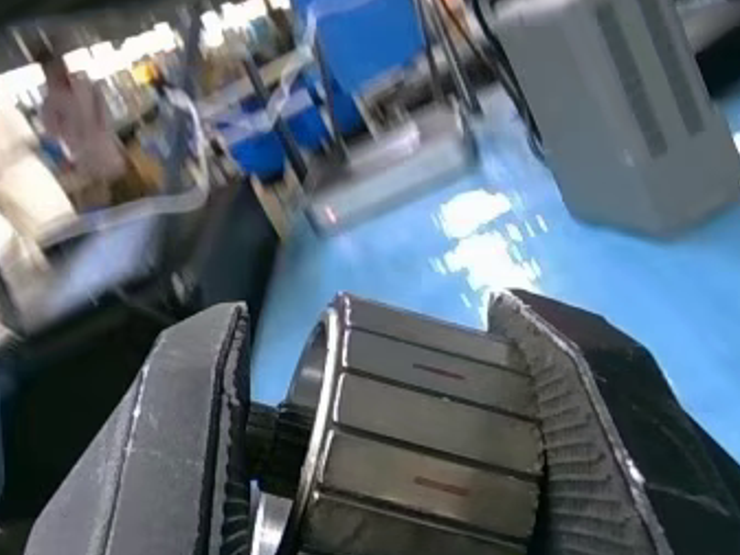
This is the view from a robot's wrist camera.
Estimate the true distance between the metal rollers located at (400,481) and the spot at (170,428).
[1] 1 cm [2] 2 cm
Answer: [2] 2 cm
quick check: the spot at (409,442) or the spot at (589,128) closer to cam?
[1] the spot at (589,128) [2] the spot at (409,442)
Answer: [2] the spot at (409,442)
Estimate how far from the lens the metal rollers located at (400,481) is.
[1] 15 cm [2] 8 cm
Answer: [2] 8 cm
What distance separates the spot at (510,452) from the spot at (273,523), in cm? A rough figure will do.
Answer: 3 cm
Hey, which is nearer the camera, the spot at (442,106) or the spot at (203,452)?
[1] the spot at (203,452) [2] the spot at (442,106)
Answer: [1] the spot at (203,452)
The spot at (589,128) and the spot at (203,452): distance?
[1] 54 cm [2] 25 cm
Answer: [1] 54 cm
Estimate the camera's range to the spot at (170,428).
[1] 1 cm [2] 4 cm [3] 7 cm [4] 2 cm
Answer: [3] 7 cm
